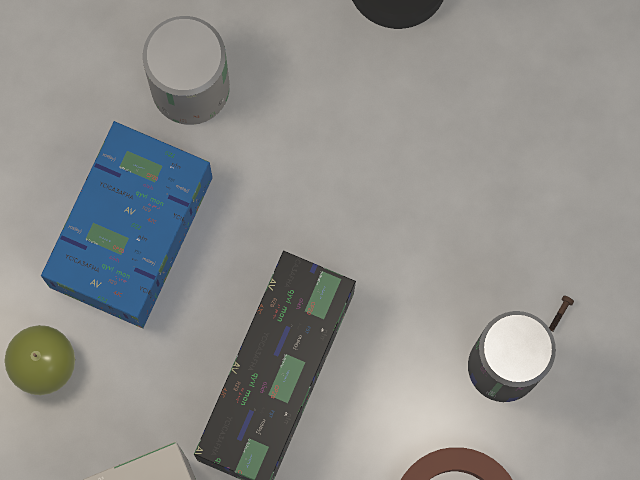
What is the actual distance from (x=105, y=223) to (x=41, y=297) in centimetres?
10.7

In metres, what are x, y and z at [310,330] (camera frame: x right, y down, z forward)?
(-0.008, 0.080, 1.721)

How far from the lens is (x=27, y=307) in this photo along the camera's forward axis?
5.886 feet

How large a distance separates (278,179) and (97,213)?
7.09 inches

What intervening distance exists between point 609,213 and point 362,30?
0.29m

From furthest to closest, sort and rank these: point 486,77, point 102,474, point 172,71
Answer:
point 486,77
point 172,71
point 102,474

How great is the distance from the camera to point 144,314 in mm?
1760

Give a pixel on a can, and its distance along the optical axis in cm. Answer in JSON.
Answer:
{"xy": [511, 356], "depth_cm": 166.7}

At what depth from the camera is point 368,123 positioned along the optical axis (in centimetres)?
183.2

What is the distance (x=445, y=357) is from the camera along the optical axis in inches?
70.44

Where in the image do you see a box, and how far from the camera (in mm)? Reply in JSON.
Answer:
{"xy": [128, 224], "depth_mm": 1744}

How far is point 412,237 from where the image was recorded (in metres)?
1.81

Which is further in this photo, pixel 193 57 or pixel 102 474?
pixel 193 57

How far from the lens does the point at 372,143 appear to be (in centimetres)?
182.8

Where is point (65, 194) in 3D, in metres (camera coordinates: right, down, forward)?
(-0.237, -0.042, 1.815)

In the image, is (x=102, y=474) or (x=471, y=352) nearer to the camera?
(x=102, y=474)

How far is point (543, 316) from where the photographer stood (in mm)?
1798

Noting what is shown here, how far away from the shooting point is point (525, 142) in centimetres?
183.0

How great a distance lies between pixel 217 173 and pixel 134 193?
4.03 inches
